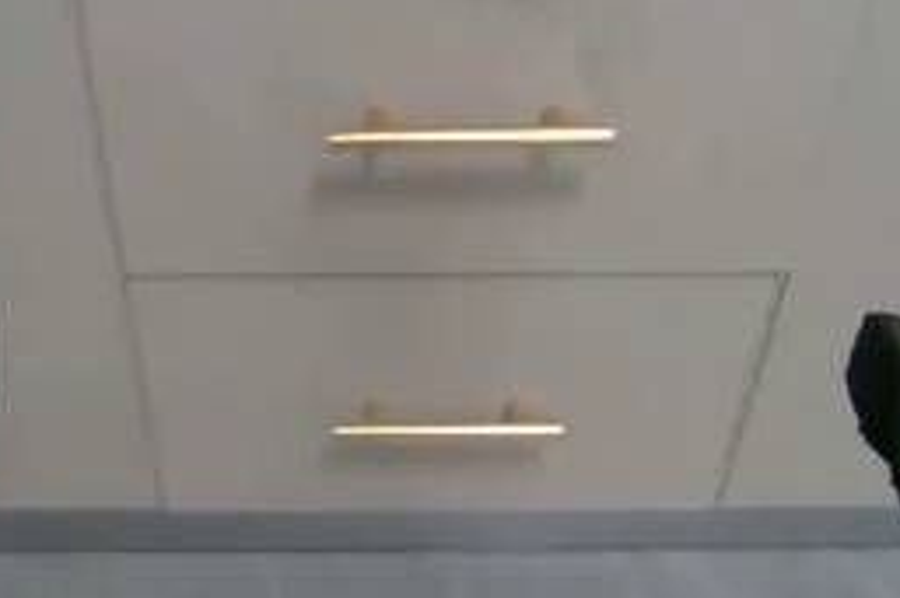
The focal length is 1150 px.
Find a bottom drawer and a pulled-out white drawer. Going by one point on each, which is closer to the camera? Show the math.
Bottom drawer: at (618, 354), depth ≈ 71.0 cm
Pulled-out white drawer: at (649, 19), depth ≈ 56.6 cm
Compare the depths: 56.6 < 71.0
Closer: pulled-out white drawer
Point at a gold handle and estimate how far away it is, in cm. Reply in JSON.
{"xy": [555, 131], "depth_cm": 60.6}
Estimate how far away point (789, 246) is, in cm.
65.8
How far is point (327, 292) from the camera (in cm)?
67.5
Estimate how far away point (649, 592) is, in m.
0.87
